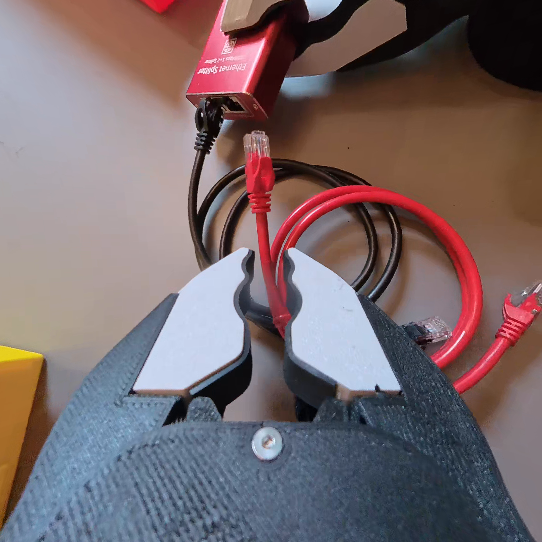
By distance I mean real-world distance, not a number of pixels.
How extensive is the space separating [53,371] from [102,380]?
16.5 cm

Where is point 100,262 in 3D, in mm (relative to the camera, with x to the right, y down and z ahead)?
(-125, -6, 186)

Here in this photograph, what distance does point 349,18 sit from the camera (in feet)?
0.448

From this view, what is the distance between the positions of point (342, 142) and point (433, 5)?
0.074 meters

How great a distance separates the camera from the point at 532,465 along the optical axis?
0.138 metres

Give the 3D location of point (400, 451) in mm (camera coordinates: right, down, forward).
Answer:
(25, 35, 49)

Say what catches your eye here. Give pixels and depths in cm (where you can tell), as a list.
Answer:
- red cord [262,239]
- table [64,129]: 20.4 cm
- black cord [195,202]
- red switch [239,70]: 13.7 cm

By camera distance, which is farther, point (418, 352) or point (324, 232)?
point (324, 232)

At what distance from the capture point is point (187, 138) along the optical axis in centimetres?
18.9

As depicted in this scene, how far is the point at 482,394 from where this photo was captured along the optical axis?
145 millimetres

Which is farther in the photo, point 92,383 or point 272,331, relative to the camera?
point 272,331

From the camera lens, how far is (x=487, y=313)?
5.90 inches

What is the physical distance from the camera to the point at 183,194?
184mm

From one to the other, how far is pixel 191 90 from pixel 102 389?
0.166m

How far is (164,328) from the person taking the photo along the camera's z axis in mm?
80

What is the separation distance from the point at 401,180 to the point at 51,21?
325 mm

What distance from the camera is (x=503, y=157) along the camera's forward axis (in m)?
0.160

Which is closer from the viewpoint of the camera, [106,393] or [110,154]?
[106,393]
